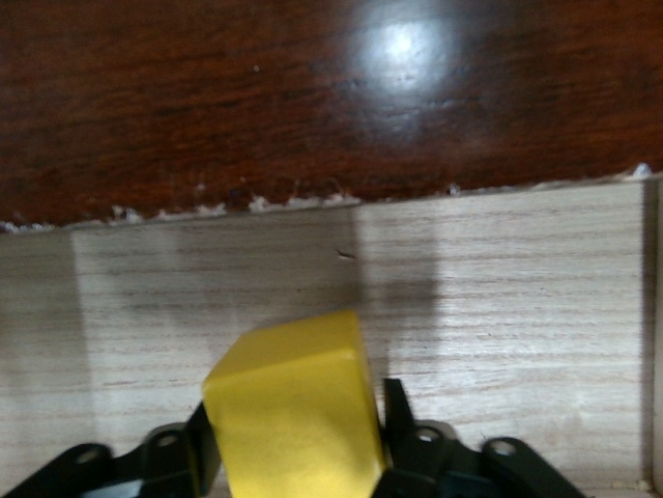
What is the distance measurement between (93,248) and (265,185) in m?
0.127

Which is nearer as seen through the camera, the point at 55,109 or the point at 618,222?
the point at 55,109

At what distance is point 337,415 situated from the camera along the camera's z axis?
117 mm

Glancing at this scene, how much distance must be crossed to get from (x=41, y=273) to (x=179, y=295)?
0.060 metres

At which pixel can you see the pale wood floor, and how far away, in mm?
[518, 311], 150 mm

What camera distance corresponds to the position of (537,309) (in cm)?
14.9

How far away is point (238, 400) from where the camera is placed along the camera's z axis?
118 mm

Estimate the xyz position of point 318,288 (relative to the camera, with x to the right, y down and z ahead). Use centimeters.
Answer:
(-0.6, 1.5, 15.6)

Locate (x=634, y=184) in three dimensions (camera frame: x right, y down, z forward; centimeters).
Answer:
(10.7, -2.4, 14.1)

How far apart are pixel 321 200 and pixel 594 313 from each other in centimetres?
13.0

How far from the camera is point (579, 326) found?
148mm

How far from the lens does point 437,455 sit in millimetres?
104

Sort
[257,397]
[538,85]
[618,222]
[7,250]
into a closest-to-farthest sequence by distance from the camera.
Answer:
[538,85] → [257,397] → [618,222] → [7,250]

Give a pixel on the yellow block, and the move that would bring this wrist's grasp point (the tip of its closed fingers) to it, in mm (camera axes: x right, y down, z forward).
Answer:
[295,415], offset (0, -11, -46)

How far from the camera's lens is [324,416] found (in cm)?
11.7

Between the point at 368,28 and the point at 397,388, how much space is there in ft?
0.390

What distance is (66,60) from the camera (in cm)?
7.1

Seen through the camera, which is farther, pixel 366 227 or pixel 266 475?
pixel 366 227

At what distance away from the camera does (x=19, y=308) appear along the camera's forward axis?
0.168m
